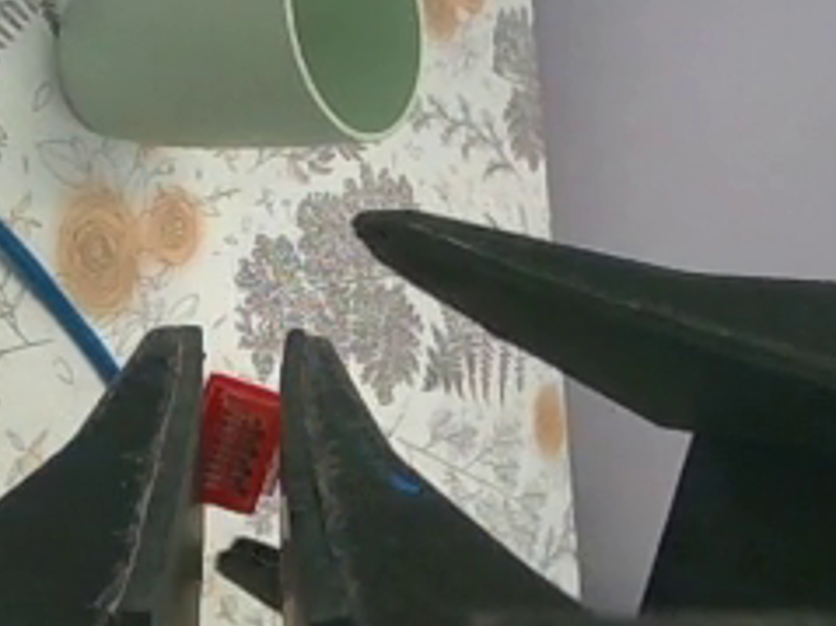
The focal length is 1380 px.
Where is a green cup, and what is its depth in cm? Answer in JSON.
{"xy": [260, 33], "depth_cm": 39.5}
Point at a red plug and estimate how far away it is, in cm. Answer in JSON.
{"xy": [236, 466], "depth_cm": 15.4}
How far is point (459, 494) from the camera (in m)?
0.665
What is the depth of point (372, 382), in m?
0.607
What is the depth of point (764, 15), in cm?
74.6
